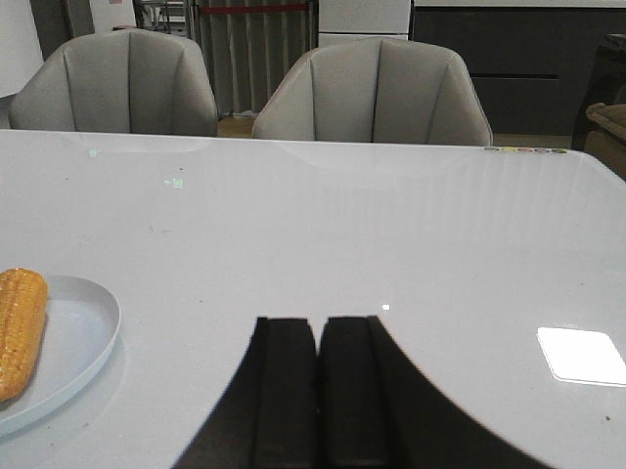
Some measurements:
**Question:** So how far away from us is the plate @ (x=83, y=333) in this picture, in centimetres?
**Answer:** About 40.0 centimetres from the camera.

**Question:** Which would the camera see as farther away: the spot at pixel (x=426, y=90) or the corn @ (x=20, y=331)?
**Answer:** It would be the spot at pixel (x=426, y=90).

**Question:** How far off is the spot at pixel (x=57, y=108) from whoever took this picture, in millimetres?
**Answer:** About 1175 millimetres from the camera.

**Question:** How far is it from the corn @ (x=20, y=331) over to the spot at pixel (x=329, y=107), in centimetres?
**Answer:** roughly 81.3 centimetres

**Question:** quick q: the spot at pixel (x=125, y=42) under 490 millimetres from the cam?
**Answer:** no

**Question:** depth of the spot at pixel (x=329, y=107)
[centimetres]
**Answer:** 104.9 centimetres.

